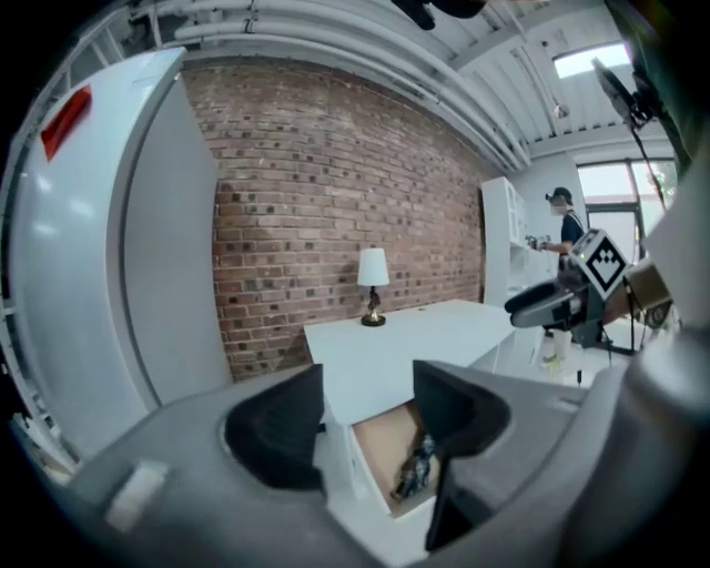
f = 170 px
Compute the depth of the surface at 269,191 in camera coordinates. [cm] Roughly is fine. 67 centimeters
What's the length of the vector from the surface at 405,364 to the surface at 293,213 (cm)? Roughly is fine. 78 centimeters
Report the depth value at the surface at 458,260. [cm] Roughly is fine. 131 centimeters
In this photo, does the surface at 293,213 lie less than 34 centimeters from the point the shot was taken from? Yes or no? no
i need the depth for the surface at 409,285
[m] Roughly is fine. 1.08 meters
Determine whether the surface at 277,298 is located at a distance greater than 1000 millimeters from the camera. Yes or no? no
